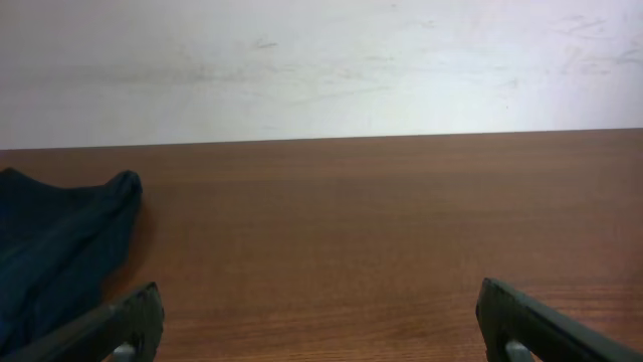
fingertip plane to the black fabric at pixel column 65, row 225 = 0.202 m
the black fabric left-right offset relative to the gripper = 0.260 m left
